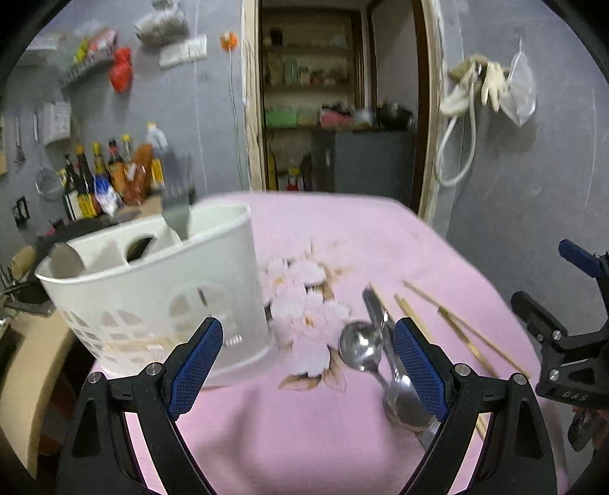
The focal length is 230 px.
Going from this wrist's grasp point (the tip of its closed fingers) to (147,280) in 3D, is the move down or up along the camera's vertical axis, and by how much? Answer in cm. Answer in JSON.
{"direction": "up", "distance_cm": 2.3}

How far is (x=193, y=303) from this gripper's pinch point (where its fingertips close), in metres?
0.065

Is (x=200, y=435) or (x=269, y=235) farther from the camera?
(x=269, y=235)

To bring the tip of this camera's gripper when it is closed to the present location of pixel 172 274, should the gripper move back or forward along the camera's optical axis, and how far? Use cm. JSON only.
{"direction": "back", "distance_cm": 2.4}

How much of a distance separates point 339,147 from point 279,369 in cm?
110.9

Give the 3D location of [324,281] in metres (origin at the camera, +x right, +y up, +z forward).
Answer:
(0.021, -0.028, 0.274)

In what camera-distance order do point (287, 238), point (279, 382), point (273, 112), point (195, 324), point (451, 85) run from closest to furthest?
point (195, 324) < point (279, 382) < point (287, 238) < point (451, 85) < point (273, 112)

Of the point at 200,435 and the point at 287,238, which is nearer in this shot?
the point at 200,435

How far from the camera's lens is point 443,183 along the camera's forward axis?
752 millimetres

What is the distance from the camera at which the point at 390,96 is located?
1259 mm

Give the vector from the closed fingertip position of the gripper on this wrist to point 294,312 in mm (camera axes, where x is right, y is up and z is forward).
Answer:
(-12, -21, 103)

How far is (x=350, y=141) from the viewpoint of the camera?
3.463 feet

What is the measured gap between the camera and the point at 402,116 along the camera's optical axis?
1044 mm

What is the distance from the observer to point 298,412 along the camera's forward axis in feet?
0.472

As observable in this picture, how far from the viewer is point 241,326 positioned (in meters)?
0.149

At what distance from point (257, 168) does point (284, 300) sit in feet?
2.094

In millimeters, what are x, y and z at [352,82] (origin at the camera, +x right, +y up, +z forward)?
(400, 1521, 1592)

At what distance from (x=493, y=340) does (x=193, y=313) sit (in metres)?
0.269

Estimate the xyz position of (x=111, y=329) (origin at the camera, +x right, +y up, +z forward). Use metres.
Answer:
(-0.126, -0.047, 0.107)

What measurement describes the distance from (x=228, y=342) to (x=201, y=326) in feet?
0.192

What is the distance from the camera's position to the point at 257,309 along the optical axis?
6.14 inches

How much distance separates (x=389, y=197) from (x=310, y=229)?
1.036m

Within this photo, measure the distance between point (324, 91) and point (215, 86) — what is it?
1.474 metres

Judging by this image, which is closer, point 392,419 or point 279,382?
point 392,419

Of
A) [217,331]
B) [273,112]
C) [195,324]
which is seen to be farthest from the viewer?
[273,112]

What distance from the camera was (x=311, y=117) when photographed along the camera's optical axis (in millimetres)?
1754

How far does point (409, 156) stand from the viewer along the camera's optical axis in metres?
1.146
